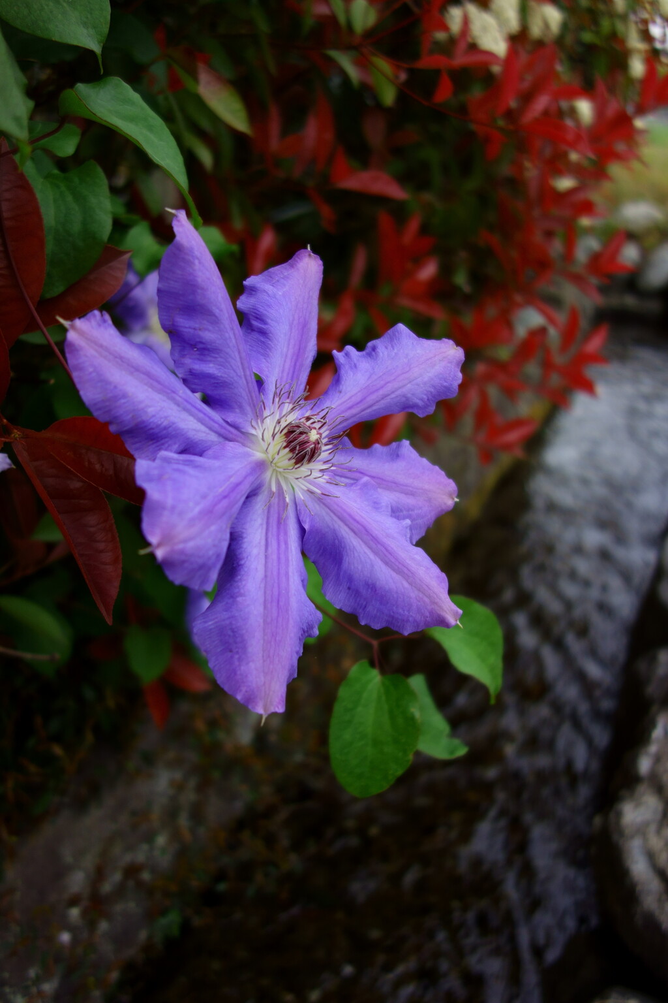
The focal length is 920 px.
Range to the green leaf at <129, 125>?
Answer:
25.6 cm
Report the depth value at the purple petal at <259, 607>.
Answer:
25.5 cm
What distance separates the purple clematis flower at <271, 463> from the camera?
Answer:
28.7 cm
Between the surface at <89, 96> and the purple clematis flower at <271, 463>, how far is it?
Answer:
11.6 cm
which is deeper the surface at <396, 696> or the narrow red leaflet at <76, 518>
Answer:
the surface at <396, 696>
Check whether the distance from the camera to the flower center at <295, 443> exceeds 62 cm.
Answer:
no
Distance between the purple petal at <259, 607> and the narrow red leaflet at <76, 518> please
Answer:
5.9 cm
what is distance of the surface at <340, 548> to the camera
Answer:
28.3 cm
